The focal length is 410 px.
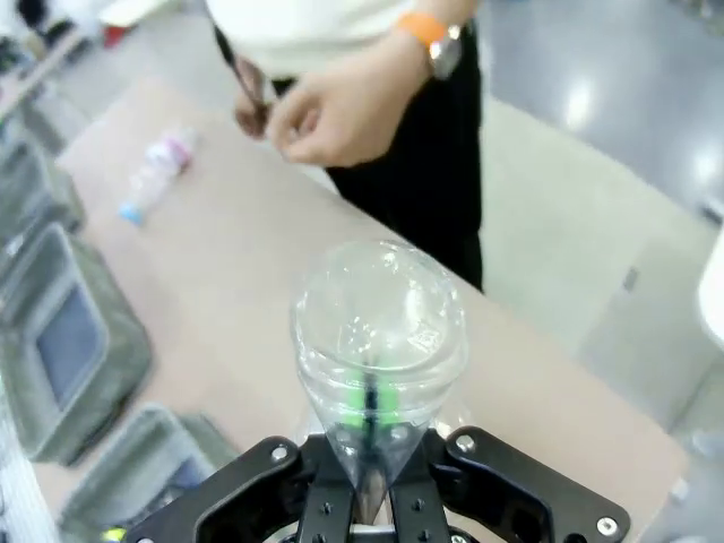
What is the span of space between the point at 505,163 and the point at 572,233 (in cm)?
41.1

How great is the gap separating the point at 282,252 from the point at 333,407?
35.7 centimetres

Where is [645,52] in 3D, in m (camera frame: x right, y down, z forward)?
(1.607, -1.283, 1.657)

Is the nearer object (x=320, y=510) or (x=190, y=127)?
(x=320, y=510)

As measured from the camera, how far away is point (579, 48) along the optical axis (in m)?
1.78

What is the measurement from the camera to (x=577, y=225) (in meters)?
1.33

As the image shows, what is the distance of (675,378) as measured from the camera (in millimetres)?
1012

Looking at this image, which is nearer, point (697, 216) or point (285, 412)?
point (285, 412)

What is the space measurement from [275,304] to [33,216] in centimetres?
70.1

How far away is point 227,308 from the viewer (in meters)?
0.45

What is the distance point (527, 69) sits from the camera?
1.79 metres

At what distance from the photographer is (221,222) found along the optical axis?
0.51 m

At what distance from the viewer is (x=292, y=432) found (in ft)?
1.20

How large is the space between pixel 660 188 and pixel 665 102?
609 millimetres

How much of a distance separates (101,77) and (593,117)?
3.95m

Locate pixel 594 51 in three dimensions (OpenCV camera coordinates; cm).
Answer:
(127.7, -124.7, 174.0)

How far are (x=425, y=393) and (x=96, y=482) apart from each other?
406 mm

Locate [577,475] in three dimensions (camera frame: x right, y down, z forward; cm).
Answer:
(18.3, 16.3, 28.6)

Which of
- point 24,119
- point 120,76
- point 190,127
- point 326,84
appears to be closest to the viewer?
point 326,84

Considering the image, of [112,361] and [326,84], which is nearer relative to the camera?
[326,84]

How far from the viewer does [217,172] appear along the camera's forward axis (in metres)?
0.56

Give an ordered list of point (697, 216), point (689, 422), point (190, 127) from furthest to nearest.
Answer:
point (697, 216) → point (689, 422) → point (190, 127)

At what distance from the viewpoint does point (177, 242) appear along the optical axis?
0.52m
